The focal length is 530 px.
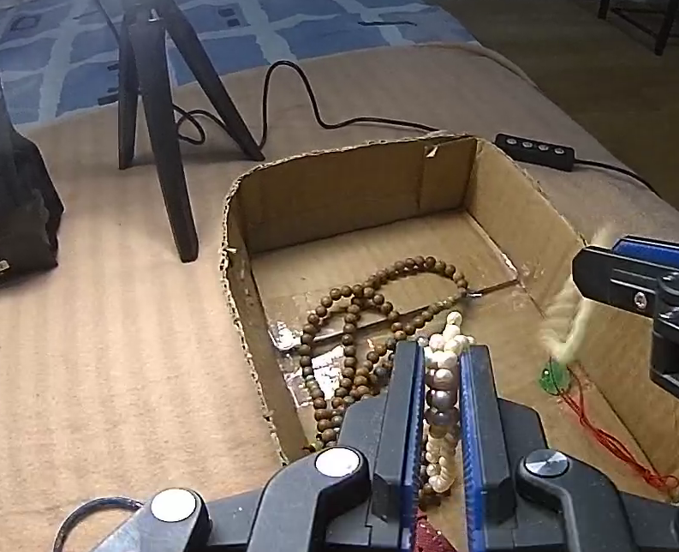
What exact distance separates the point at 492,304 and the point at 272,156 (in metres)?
0.221

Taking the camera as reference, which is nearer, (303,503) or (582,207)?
(303,503)

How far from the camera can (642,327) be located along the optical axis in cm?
22.6

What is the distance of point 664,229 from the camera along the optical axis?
0.356 metres

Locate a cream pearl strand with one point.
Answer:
(443, 423)

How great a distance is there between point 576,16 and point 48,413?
6.471 feet

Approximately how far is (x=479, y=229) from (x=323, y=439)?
0.180m

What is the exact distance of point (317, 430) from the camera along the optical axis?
9.77 inches

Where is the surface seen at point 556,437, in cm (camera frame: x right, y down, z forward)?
(10.5, 8.3, 23.9)

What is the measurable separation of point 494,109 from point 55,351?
42.7cm

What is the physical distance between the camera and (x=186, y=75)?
0.547 metres

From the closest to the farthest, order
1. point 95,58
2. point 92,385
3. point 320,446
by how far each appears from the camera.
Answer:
point 320,446, point 92,385, point 95,58

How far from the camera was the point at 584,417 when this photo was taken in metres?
0.243

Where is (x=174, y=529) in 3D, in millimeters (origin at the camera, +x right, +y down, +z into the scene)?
(-27, 39, 72)

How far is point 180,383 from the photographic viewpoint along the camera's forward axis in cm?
27.7

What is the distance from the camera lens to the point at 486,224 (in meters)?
0.337

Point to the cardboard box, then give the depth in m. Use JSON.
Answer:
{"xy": [505, 200], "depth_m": 0.314}

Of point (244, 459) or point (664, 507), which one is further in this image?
point (244, 459)

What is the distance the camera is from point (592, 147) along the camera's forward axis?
17.40 inches
